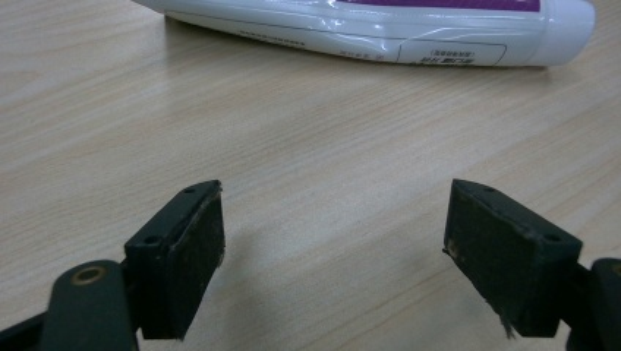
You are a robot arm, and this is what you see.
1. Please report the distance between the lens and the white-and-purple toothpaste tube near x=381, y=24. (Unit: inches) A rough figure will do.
6 in from the camera.
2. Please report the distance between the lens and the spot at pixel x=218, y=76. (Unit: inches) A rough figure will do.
6 in from the camera.
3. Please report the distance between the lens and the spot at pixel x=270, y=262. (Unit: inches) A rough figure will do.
4 in from the camera.
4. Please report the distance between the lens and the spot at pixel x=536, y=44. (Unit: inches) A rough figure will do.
6 in from the camera.
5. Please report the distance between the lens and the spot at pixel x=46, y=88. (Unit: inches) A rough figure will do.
6 in from the camera.
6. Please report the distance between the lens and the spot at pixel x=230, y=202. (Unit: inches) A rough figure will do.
5 in from the camera.
